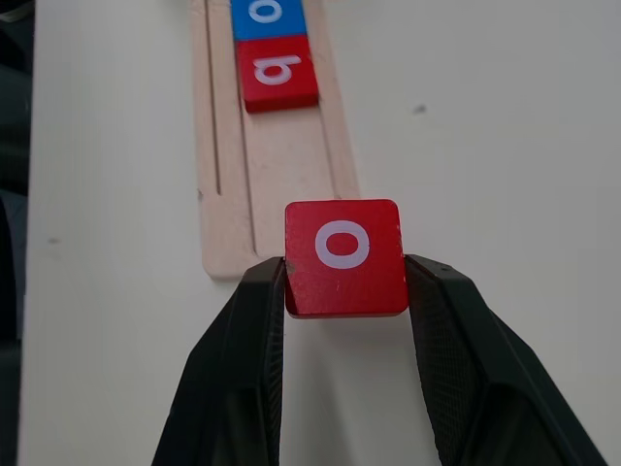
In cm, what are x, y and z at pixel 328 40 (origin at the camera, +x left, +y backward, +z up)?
(-1.0, -16.5, 8.4)

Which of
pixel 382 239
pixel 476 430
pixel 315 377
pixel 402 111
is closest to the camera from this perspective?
pixel 476 430

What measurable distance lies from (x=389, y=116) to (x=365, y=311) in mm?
98

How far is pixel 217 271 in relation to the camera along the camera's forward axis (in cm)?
13.2

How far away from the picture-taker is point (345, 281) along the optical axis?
0.094m

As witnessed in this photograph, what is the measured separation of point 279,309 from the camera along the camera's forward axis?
83 millimetres

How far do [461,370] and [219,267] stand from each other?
8.9 centimetres

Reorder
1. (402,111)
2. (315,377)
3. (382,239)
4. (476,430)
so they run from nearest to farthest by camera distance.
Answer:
(476,430)
(382,239)
(315,377)
(402,111)

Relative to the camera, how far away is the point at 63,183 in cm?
14.8

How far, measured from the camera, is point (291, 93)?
0.489ft

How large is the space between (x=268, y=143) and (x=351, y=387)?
0.094m

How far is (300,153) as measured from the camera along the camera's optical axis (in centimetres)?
14.9

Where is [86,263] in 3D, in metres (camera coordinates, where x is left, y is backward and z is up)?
(0.080, -0.139, -0.011)

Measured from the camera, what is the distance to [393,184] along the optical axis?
15.0 cm

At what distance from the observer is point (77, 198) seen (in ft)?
0.480

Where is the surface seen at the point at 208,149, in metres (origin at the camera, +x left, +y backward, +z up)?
(0.037, -0.146, 0.032)

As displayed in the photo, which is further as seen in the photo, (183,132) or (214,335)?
(183,132)

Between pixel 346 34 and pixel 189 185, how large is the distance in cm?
9.9

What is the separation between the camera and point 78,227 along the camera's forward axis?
14.3 centimetres

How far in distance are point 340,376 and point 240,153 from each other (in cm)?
8.8

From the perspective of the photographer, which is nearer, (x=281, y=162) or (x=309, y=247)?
(x=309, y=247)

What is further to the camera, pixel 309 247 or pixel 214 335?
pixel 309 247

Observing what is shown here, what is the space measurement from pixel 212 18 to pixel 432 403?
16.9 cm
